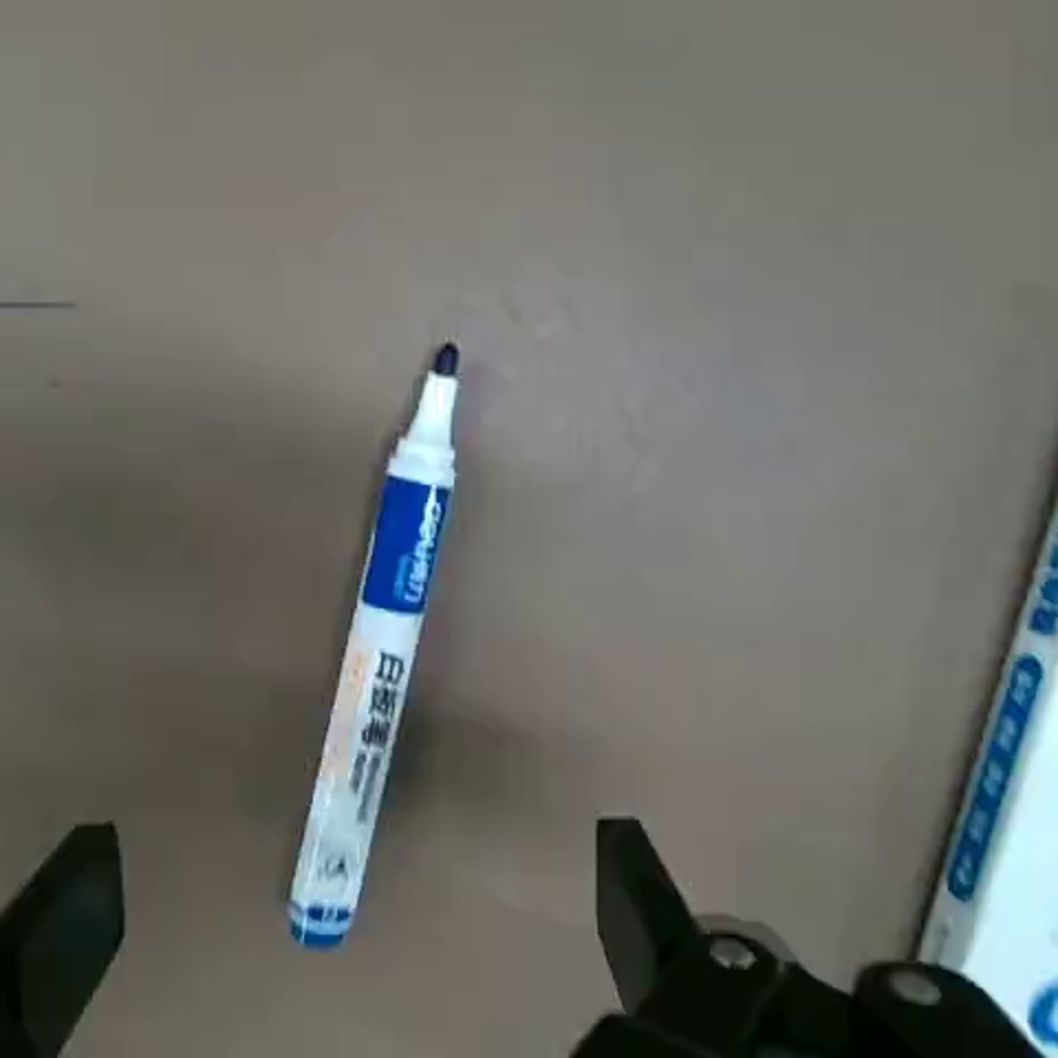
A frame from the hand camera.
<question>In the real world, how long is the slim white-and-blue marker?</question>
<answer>Somewhere around 0.137 m.</answer>
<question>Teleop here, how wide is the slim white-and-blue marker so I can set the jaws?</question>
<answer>Something like 0.015 m.</answer>
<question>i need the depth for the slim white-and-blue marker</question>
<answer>The depth is 0.185 m.</answer>
